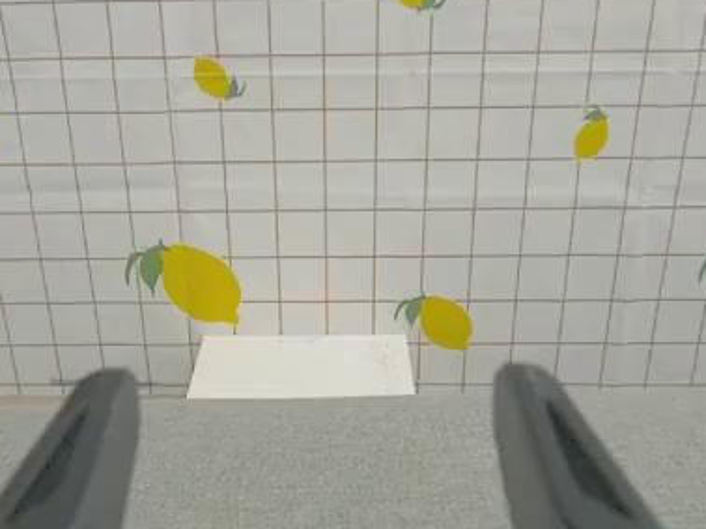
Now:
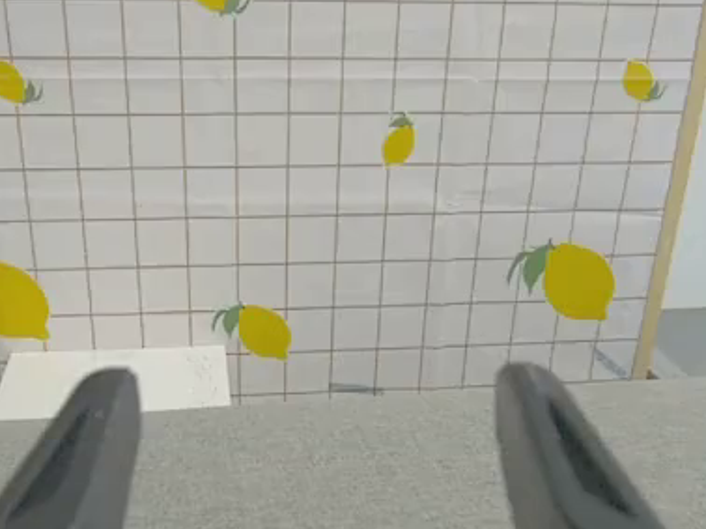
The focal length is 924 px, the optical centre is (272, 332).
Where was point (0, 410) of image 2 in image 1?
[194, 388]
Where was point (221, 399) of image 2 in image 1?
[405, 387]
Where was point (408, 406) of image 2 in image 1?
[627, 398]
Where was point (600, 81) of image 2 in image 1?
out of view
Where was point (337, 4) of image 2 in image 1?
out of view
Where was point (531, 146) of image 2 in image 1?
out of view
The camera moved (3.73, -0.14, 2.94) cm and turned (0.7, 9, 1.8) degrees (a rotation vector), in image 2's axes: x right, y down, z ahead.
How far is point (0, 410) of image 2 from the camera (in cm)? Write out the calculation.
In image 1: (194, 388)
Lens distortion: small
Without the rotation = (194, 388) rotated by (-0.7, -9, -1.8) degrees = (47, 406)
Disparity in x = 47 − 0 = 47 px
Pixels from centre = 47 − 272 = -225 px
Depth = (focal length × move right − pixels from centre × move ahead) ÷ disparity = (924 × 3.73 − (-225) × 2.94) ÷ 47 = (3446.52 − (-661.5)) ÷ 47 = 4108.02 ÷ 47 = 87.4 cm
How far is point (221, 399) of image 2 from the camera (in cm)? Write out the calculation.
In image 1: (405, 387)
Lens distortion: small
Without the rotation = (405, 387) rotated by (-0.7, -9, -1.8) degrees = (261, 396)
Disparity in x = 261 − 221 = 40 px
Pixels from centre = 261 − 272 = -11 px
Depth = (focal length × move right − pixels from centre × move ahead) ÷ disparity = (924 × 3.73 − (-11) × 2.94) ÷ 40 = (3446.52 − (-32.34)) ÷ 40 = 3478.86 ÷ 40 = 87.0 cm
